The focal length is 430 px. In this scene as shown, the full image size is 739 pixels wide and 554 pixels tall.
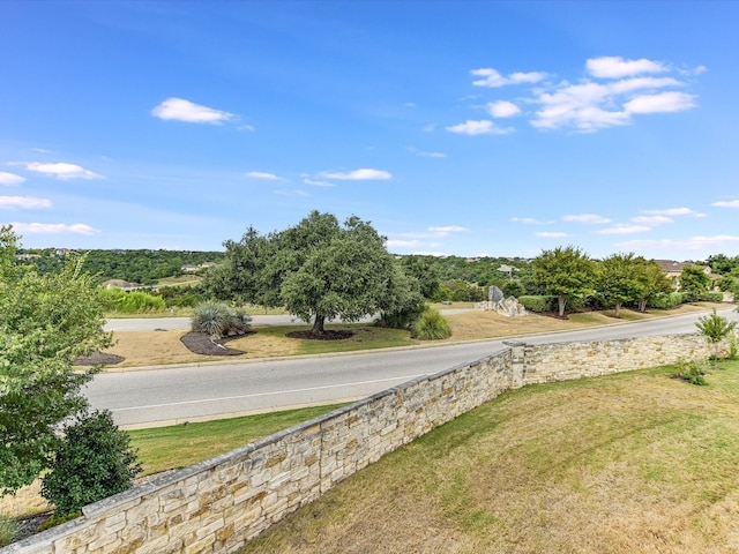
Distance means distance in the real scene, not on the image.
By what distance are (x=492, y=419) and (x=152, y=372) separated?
465 inches

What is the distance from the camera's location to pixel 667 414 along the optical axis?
34.8 feet

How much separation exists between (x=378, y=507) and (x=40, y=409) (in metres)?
4.86

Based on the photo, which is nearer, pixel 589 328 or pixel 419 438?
pixel 419 438

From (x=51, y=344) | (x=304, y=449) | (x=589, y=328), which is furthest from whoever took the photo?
(x=589, y=328)

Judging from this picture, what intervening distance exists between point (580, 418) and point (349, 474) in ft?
20.5

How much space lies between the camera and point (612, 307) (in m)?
39.7

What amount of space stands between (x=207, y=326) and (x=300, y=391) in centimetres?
1020

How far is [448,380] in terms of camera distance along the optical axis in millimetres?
10000

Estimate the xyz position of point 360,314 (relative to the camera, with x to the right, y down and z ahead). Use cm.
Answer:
(-41, 177, 2003)

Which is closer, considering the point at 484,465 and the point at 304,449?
the point at 304,449

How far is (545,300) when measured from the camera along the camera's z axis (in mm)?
35688

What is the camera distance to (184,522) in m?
4.91

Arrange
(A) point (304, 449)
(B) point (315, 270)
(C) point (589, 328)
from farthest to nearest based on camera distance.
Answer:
(C) point (589, 328) > (B) point (315, 270) > (A) point (304, 449)

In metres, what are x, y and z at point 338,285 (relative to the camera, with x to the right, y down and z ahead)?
(-1.41, 0.40, 19.55)

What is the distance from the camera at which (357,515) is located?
6.38 metres

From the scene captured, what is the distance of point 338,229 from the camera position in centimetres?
2334

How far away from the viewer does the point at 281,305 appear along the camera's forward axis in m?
21.8

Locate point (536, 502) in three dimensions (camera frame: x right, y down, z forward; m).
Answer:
(2.63, 3.56, 6.70)

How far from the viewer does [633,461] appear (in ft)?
26.5

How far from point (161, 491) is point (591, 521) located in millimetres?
5898

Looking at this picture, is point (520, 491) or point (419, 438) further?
point (419, 438)

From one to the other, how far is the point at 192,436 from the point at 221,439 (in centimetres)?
82
